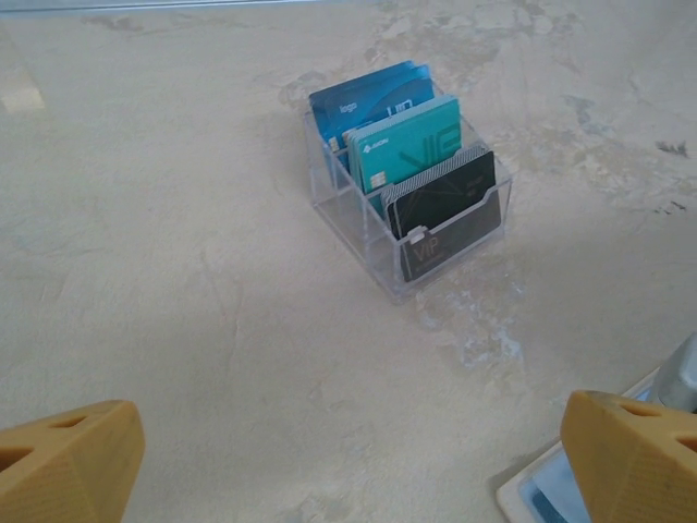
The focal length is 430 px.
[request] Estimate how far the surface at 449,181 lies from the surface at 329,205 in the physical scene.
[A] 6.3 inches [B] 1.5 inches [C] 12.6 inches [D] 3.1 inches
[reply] D
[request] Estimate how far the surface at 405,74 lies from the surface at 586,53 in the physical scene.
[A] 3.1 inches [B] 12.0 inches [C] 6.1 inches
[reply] B
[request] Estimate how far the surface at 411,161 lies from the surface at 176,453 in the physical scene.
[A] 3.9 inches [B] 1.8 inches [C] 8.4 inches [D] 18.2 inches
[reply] C
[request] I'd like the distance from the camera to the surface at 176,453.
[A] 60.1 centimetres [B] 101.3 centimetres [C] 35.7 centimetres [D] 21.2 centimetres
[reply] D
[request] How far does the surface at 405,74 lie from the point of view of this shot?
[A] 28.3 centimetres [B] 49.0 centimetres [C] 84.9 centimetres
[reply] A
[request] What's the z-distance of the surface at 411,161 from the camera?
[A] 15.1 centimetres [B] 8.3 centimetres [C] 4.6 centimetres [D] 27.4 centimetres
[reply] D
